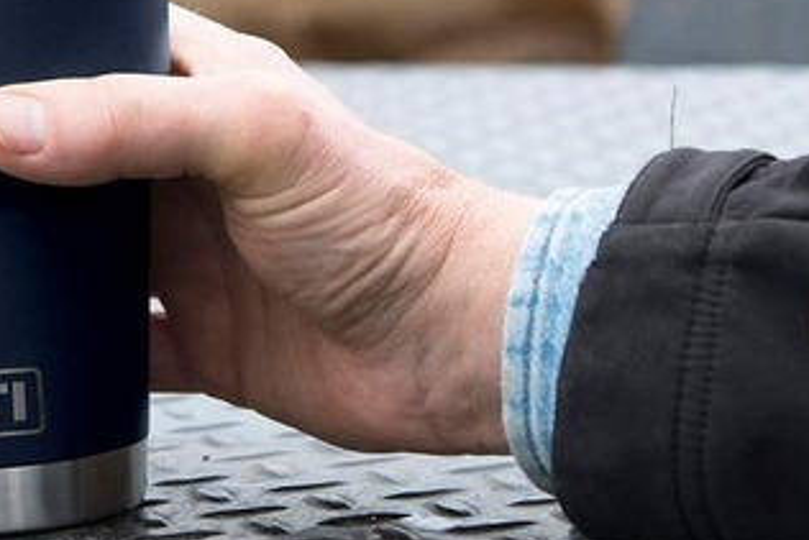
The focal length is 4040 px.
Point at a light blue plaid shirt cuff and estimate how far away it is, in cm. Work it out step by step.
Pixel: (546, 318)
Endpoints: (518, 464), (574, 188)
Apparent size = sqrt((574 - 518)^2 + (464 - 188)^2) = 282 px
Physical size: about 7.3 cm
Distance = focal length * physical size / apparent size = 4040 * 7.3 / 282 = 104.6 cm
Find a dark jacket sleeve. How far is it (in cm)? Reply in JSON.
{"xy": [733, 351], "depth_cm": 97.5}
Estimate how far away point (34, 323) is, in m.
1.001
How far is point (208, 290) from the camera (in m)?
1.095
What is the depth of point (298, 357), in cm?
109.1
